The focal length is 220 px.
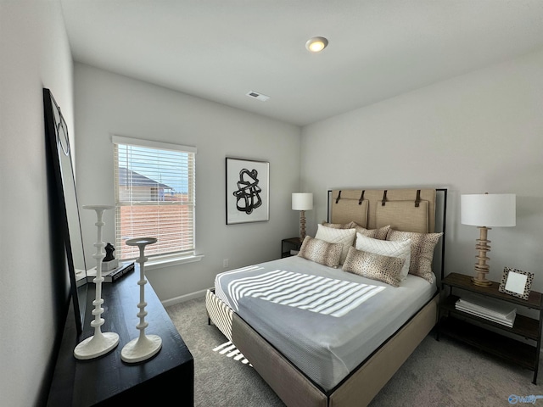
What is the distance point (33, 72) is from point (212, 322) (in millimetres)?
2477

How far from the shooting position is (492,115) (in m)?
2.36

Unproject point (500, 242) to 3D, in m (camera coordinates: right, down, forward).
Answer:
(2.37, 0.41, 2.33)

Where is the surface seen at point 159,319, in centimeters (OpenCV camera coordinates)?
(-61, 63, 123)

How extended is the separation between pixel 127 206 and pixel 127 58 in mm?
1576

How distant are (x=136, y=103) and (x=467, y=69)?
374 centimetres

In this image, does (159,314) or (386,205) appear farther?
(386,205)

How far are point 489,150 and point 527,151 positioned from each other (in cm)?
27

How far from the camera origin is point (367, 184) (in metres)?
3.38

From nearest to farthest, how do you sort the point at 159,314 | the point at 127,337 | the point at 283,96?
the point at 127,337
the point at 159,314
the point at 283,96

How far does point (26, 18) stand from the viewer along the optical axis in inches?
33.2

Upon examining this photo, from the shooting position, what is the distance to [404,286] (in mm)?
2170

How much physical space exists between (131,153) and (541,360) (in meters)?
4.64

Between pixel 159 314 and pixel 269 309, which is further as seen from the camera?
pixel 269 309

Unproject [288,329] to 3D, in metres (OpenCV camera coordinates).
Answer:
(0.11, 0.86, 1.53)

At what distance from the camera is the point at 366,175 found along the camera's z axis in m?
3.40

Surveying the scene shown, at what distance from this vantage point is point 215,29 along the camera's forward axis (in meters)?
1.87

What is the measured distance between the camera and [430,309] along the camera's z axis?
227cm

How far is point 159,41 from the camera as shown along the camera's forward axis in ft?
6.60

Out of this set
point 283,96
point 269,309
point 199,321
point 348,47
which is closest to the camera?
point 269,309

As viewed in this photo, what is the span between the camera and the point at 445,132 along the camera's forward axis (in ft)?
8.73

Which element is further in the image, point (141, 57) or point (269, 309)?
point (141, 57)

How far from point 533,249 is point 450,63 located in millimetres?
2007
